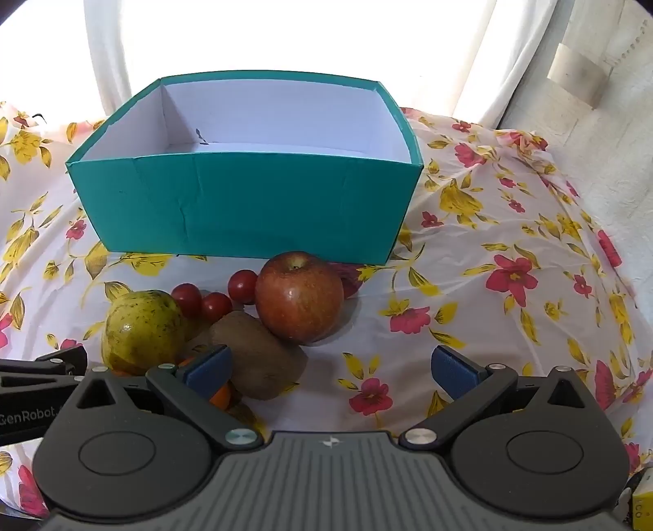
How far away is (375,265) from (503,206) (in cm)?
24.8

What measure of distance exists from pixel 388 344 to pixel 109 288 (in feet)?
0.83

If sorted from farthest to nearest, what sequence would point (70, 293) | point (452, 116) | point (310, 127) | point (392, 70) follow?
point (452, 116) > point (392, 70) > point (310, 127) > point (70, 293)

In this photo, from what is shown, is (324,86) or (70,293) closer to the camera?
(70,293)

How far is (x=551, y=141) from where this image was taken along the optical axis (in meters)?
0.46

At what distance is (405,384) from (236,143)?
36.3 cm

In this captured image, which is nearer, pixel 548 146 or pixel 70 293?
pixel 70 293

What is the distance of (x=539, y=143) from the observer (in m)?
0.45

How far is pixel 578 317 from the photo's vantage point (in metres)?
0.28

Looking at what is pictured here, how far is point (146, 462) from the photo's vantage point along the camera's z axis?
0.137 feet

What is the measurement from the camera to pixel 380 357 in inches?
8.92

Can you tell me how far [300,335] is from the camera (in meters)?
0.20

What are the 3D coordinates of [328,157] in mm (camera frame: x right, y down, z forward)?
(-2, -76, 187)

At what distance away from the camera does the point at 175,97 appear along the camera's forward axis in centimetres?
31.1

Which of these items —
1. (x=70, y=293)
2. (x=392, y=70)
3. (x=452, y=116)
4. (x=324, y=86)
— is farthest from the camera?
(x=452, y=116)

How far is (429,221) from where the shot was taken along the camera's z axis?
33.0 cm

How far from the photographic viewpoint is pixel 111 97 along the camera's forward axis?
1.177ft

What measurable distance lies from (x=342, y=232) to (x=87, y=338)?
0.24m

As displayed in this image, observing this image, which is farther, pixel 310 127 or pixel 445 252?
pixel 310 127

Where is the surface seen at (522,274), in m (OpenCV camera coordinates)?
(0.221, -0.001, 0.303)

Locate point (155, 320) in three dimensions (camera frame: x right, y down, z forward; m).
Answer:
(-0.109, 0.028, 0.165)

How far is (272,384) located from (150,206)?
16.5 centimetres

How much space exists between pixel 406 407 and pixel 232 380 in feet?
0.41
